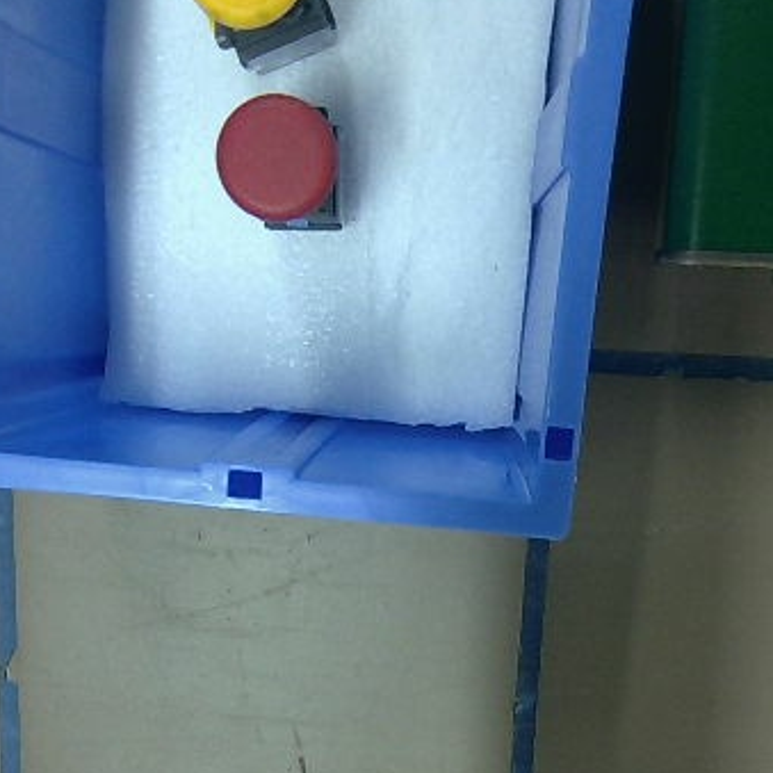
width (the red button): 3.8 centimeters
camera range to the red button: 33.2 centimeters
